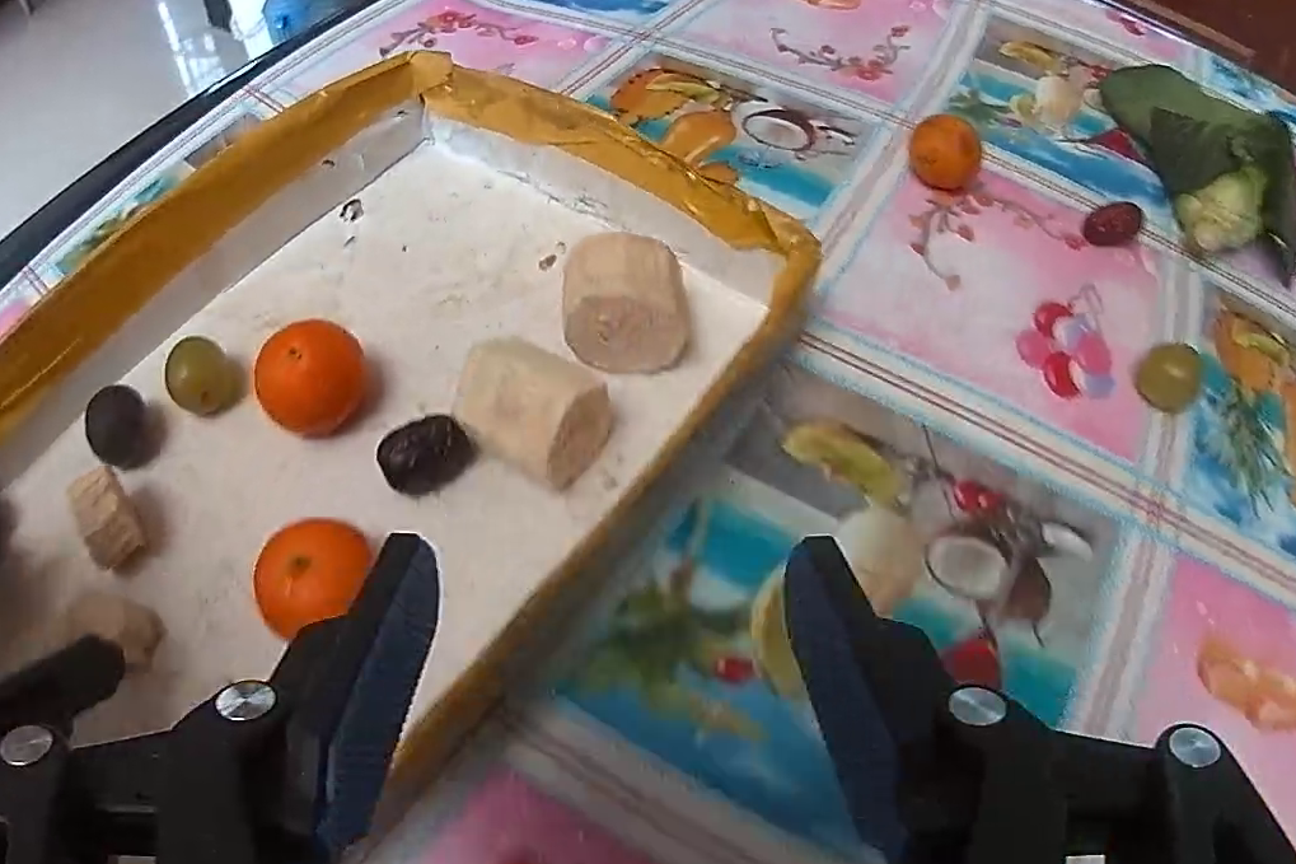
**Question:** A person facing toward the camera: which side of the green fruit at (x=201, y=374) is the pale cylindrical chunk at (x=527, y=402) on for them, right or left?
**Answer:** Left

**Question:** Which piece, right or left, would the green fruit at (x=201, y=374) land in if the picture were sliced top to bottom at a point between the pale cylindrical chunk at (x=527, y=402) and the green fruit at (x=201, y=374)?
**Answer:** Left

